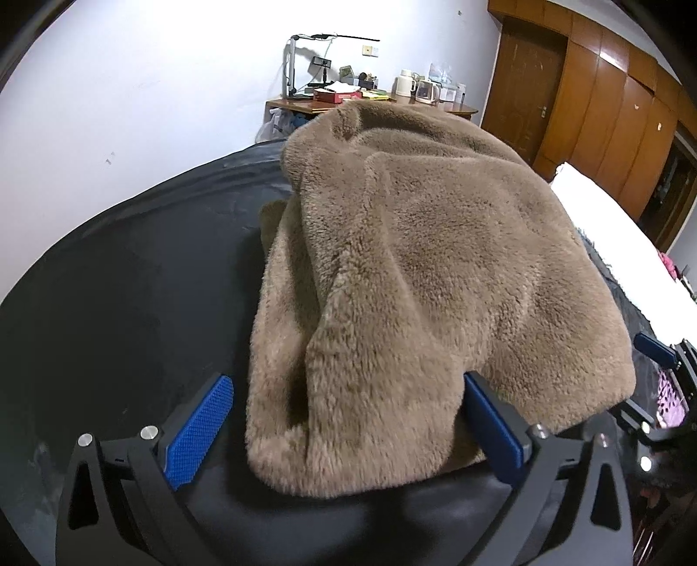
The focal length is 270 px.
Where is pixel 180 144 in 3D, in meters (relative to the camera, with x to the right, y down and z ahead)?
(-0.884, -0.798, 1.091)

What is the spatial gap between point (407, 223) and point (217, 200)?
9.24 inches

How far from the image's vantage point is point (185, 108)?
96.7 centimetres

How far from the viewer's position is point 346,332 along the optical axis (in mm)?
87

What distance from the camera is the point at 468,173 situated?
12.5cm

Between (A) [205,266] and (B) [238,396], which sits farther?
(A) [205,266]

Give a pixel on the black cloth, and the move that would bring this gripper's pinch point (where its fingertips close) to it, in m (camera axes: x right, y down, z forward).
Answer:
(130, 282), offset (-0.188, -0.042, 0.050)

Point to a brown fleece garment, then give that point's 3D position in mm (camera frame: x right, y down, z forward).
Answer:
[435,269], at (38, -9, 104)

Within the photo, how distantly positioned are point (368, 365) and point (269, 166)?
31.3 cm

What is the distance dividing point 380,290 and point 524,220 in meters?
0.092

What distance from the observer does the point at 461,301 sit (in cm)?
9.9

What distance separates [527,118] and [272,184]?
418.3 centimetres

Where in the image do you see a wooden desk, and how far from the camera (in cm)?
(303,105), 110.2 cm

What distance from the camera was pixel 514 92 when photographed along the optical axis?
2.369 metres

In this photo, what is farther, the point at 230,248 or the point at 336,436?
the point at 230,248

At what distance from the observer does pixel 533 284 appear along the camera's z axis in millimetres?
99

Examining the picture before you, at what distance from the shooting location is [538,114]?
7.556 ft

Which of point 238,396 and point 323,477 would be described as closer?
point 323,477

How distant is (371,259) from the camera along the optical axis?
0.327 feet

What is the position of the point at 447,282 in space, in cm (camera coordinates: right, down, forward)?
(4.2, -0.3, 10.1)
